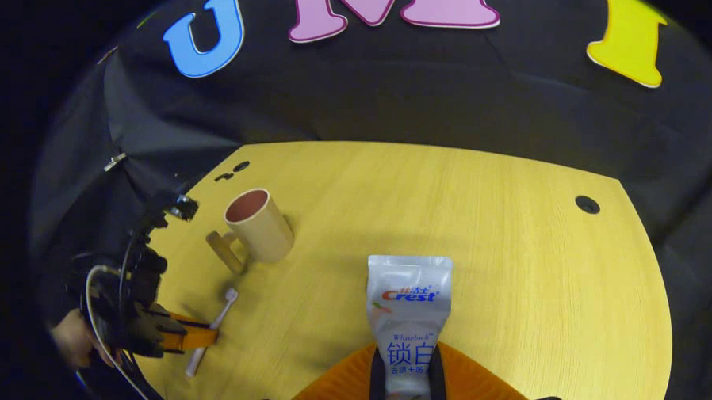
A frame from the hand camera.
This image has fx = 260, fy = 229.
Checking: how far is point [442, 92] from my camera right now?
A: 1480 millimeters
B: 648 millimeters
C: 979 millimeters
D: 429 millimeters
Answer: D
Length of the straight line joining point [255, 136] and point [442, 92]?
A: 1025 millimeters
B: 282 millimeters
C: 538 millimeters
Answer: C
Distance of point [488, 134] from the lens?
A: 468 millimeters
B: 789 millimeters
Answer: A
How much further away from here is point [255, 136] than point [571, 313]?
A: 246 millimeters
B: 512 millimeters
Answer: B
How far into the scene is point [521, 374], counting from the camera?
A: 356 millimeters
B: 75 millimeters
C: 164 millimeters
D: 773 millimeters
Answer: C
